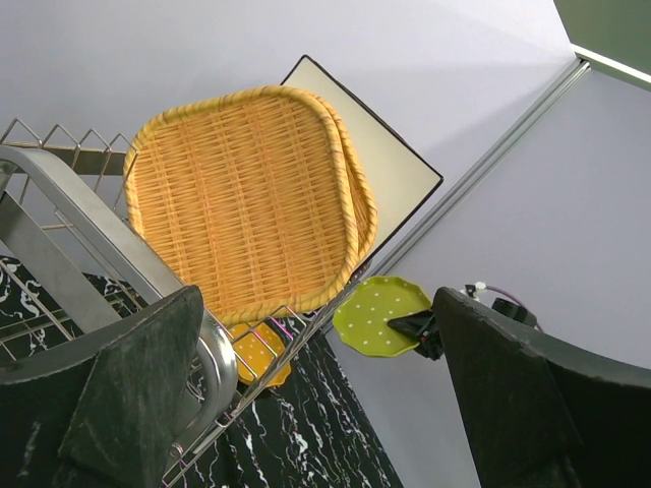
Find the distance between the spot at x=142, y=43 and the camera. Reply in plain English. Answer: Approximately 52.6 cm.
What distance is the spot at x=33, y=421 from the camera at? Reply in plain English. Answer: Estimated at 6.2 cm.
Tell me how far into the scene the spot at x=494, y=416 sits, measured from the camera. Reply in plain English. Answer: The spot at x=494, y=416 sits about 10.0 cm away.
Tell me how far into the scene the spot at x=326, y=258 sits, measured from the camera. Reply in plain English. Answer: Estimated at 33.8 cm.
How far into the scene is the spot at x=344, y=330, counting from the camera? Reply in plain English. Answer: It's roughly 77.8 cm from the lens.
